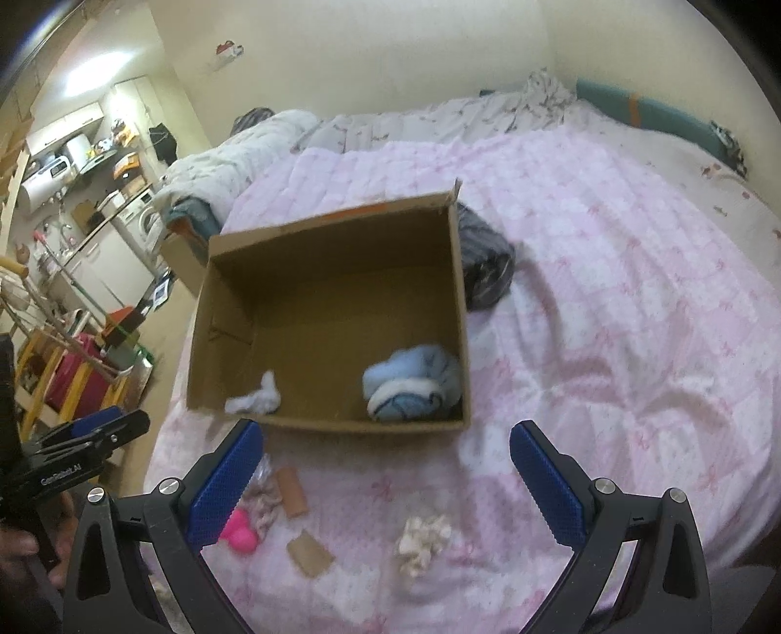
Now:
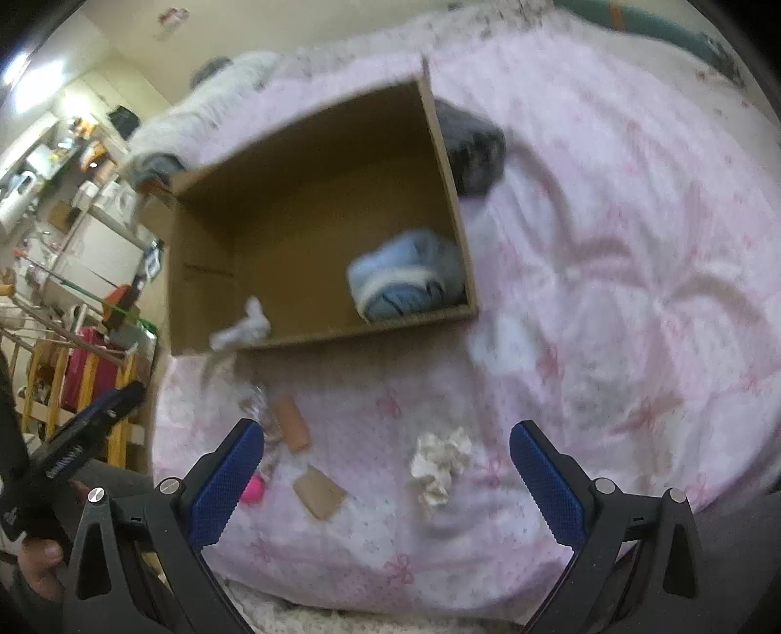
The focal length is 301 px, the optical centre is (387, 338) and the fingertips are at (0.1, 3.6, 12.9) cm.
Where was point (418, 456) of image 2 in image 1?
[406, 536]
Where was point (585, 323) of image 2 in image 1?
[560, 435]
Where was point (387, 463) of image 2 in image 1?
[375, 537]
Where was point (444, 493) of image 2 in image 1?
[424, 567]
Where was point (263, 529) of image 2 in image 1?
[252, 577]
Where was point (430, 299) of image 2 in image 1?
[431, 407]
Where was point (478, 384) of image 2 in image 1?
[462, 481]
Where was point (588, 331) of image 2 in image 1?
[562, 443]
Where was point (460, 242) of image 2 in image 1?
[462, 358]
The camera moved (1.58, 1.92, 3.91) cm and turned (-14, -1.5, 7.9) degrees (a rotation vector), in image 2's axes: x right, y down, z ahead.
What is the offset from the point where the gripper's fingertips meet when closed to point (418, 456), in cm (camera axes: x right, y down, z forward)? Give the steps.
Same point in image 1: (406, 536)
Lens distortion: too large to triangulate
Estimated depth: about 17.3 cm
Right of the camera: about 1.9 cm
Down from the camera: about 7.2 cm
Offset = (right, down, depth) - fingertips = (1.9, 7.2, 17.3) - (0.1, 3.6, 12.9) = (1.8, 3.6, 4.4) cm
Between the fingers? no
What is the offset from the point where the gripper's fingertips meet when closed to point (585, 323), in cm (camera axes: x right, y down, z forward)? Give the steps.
Same point in image 1: (560, 435)
Lens distortion: too large to triangulate
Estimated depth: about 18.5 cm
Right of the camera: about 14.4 cm
Down from the camera: about -1.1 cm
Offset = (right, down, depth) - fingertips = (14.4, -1.1, 18.5) - (0.1, 3.6, 12.9) = (14.3, -4.7, 5.6) cm
Between the fingers? no
